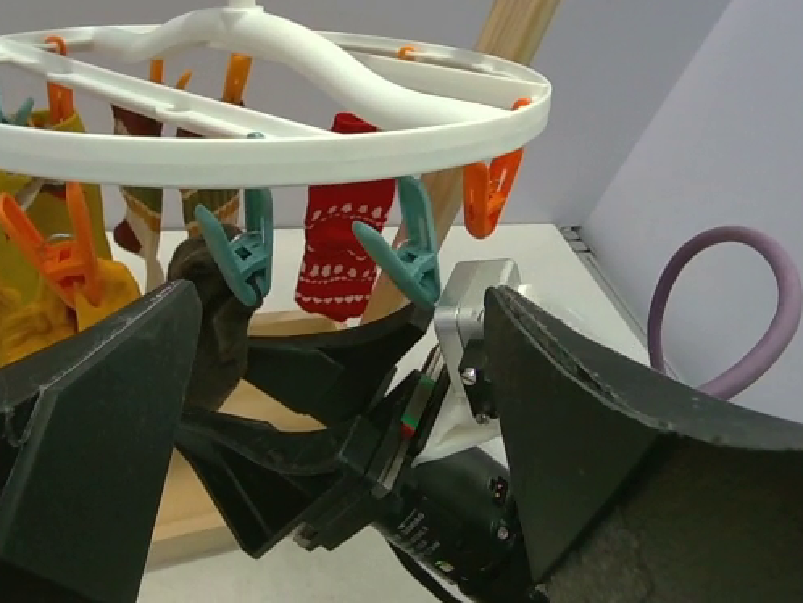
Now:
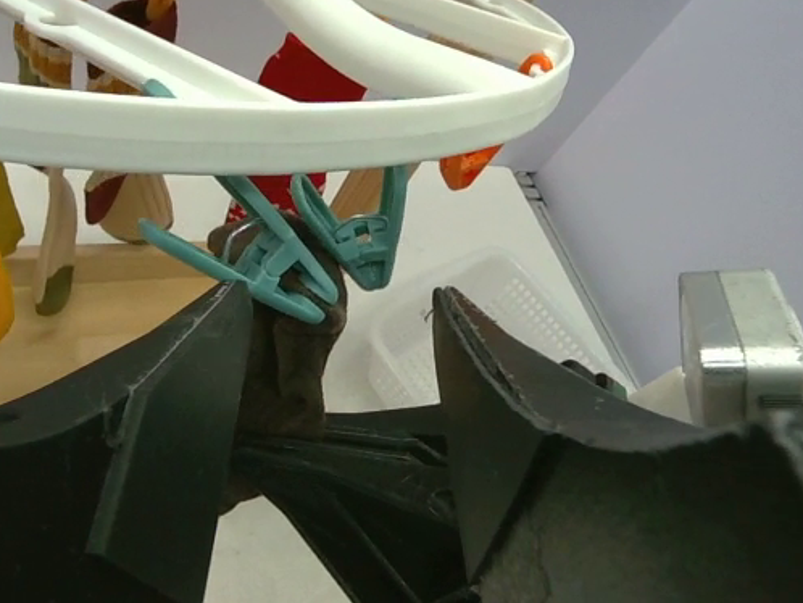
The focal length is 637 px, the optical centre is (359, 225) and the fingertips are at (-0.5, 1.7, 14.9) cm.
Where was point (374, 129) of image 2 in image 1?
[398, 148]
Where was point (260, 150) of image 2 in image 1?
[317, 167]
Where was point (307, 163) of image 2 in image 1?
[351, 174]
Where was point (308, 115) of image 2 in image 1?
[349, 141]
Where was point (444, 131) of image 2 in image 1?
[448, 148]
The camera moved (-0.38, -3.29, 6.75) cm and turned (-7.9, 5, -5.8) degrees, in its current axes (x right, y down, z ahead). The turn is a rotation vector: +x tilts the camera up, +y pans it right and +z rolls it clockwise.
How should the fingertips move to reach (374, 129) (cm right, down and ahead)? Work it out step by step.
Same point in image 1: (398, 148)
Lens distortion: small
Without the rotation = (398, 148) rotated by (7.9, -5, 5.8) degrees = (355, 59)
Parallax in y = 59 - 129 = -70 px
Pixels from centre = 59 - 225 = -166 px
Depth = (focal length * move down - pixels from centre * move ahead) / parallax = (637 * (-3.29) - (-166) * 6.75) / (-70) = (-2095.73 - (-1120.5)) / (-70) = -975.23 / (-70) = 13.9 cm
Right of the camera = (x - centre x) * depth / focal length = (374 - 359) * 13.9 / 637 = 0.3 cm
Down from the camera = (y - centre y) * depth / focal length = (129 - 225) * 13.9 / 637 = -2.1 cm
Offset = (right, down, depth) - fingertips = (0.3, -2.1, 13.9) - (-0.5, 1.7, 14.9) = (0.8, -3.8, -1.0) cm
Between the fingers? no
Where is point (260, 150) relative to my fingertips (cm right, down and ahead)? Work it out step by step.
Same point in image 1: (317, 167)
Lens distortion: small
Without the rotation = (317, 167) rotated by (7.9, -5, 5.8) degrees = (270, 69)
Parallax in y = 69 - 150 = -81 px
Pixels from centre = 69 - 225 = -156 px
Depth = (focal length * move down - pixels from centre * move ahead) / parallax = (637 * (-3.29) - (-156) * 6.75) / (-81) = (-2095.73 - (-1053)) / (-81) = -1042.73 / (-81) = 12.9 cm
Right of the camera = (x - centre x) * depth / focal length = (260 - 359) * 12.9 / 637 = -2.0 cm
Down from the camera = (y - centre y) * depth / focal length = (150 - 225) * 12.9 / 637 = -1.5 cm
Offset = (right, down, depth) - fingertips = (-2.0, -1.5, 12.9) - (-0.5, 1.7, 14.9) = (-1.5, -3.2, -2.0) cm
Between the fingers? no
